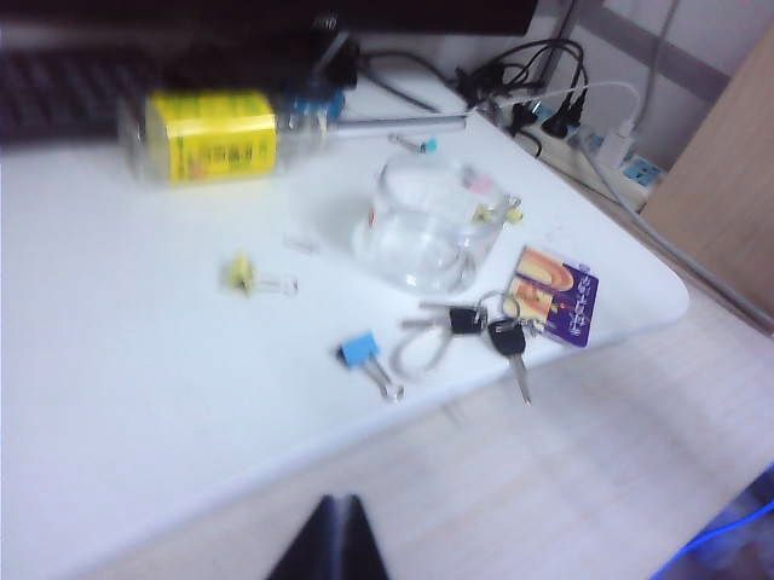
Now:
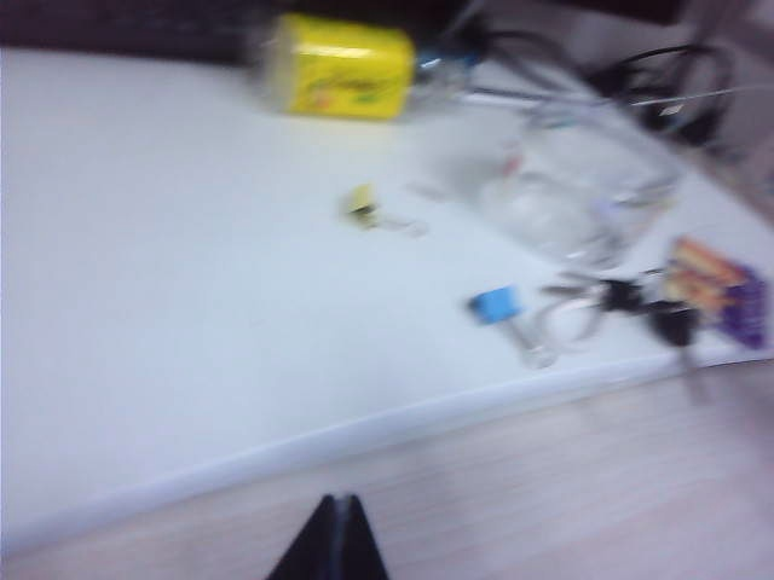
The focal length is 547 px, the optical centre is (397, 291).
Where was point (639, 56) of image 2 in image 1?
[508, 51]
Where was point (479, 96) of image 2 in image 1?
[351, 129]
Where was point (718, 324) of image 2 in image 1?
[551, 327]
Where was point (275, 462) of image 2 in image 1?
[175, 523]
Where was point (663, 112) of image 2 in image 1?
[525, 111]
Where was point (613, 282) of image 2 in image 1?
[457, 310]
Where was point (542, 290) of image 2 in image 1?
[401, 324]
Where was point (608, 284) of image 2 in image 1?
[450, 315]
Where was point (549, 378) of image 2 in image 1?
[403, 405]
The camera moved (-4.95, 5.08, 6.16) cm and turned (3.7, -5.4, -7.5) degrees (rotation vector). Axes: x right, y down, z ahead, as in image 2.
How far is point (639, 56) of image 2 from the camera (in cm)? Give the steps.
In image 1: (508, 51)
Lens distortion: small
Corrected for the turn = (508, 51) rotated by (-3.7, 5.4, 7.5) degrees = (588, 106)
Shift in x = 588 - 639 = -51 px
Pixels from centre = 588 - 397 = 191 px
Depth = (focal length * move right - pixels from centre * move ahead) / shift = (547 * (-4.95) - 191 * 6.16) / (-51) = (-2707.65 - 1176.56) / (-51) = -3884.21 / (-51) = 76.2 cm
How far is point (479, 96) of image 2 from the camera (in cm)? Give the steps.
In image 1: (351, 129)
Lens distortion: small
Corrected for the turn = (351, 129) rotated by (-3.7, 5.4, 7.5) degrees = (422, 166)
Shift in y = 166 - 96 = 70 px
Pixels from centre = 166 - 291 = -125 px
Depth = (focal length * move down - pixels from centre * move ahead) / shift = (547 * 5.08 - (-125) * 6.16) / 70 = (2778.76 - (-770)) / 70 = 3548.76 / 70 = 50.7 cm
